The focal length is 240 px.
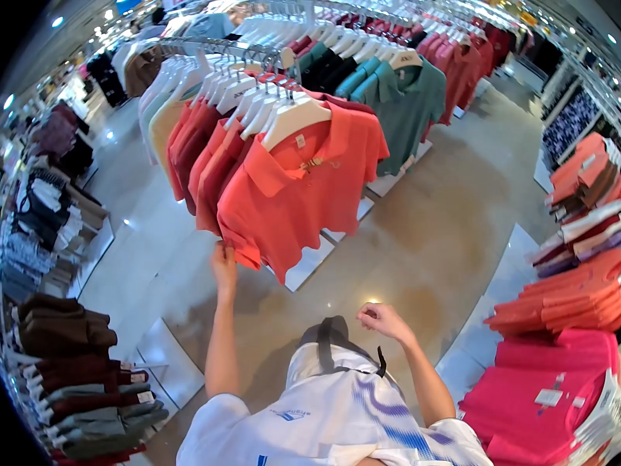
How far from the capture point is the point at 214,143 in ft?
1.40

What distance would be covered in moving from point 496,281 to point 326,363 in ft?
5.69

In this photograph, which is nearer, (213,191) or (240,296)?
(213,191)

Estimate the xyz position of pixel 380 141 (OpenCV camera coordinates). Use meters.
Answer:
(0.164, -0.224, 0.532)

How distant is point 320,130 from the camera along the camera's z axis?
449 millimetres

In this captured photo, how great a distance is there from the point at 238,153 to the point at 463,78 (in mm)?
1184

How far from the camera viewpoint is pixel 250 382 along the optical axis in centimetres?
129.2

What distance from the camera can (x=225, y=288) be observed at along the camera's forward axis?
459 millimetres

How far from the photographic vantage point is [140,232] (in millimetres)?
1925

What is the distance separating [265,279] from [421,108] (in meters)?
1.28

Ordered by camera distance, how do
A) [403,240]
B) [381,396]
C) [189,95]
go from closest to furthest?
[381,396]
[189,95]
[403,240]

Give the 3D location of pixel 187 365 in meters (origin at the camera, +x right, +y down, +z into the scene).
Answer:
(-0.934, 0.944, 1.378)

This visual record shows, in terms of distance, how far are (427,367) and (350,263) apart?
1.20 meters

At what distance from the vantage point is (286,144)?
1.387 feet

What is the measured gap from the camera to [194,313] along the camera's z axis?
5.073 feet

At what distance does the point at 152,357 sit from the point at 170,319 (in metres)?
0.36

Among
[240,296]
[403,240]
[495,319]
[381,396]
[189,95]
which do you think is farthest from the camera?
[403,240]

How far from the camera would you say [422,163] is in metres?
2.05

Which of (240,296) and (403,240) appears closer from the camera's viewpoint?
(240,296)

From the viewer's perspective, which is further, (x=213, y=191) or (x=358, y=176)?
(x=358, y=176)

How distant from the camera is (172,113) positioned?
56.5 cm

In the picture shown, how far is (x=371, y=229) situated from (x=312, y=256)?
1.506ft

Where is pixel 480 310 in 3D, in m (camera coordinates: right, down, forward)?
(1.241, 0.584, 1.370)
